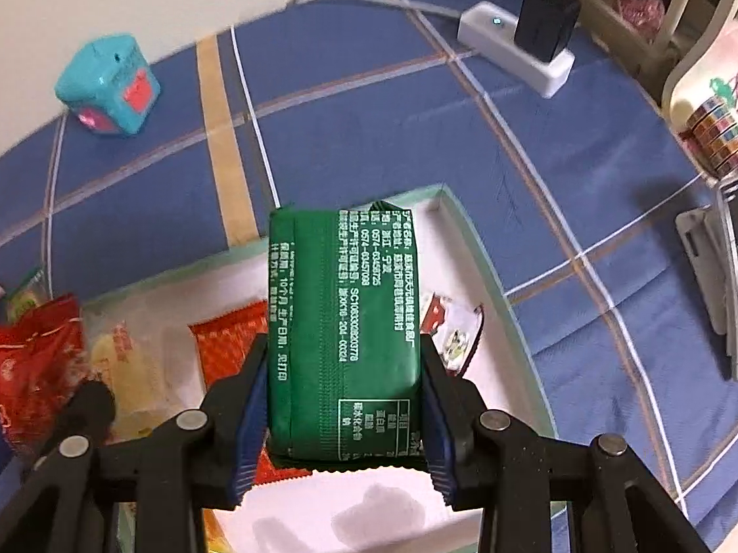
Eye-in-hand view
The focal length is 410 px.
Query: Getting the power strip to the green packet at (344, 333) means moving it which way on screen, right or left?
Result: left
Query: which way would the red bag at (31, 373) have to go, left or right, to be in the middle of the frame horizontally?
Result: right
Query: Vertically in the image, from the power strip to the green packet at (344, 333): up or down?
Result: down
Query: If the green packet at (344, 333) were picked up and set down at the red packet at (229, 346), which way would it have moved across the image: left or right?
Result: left
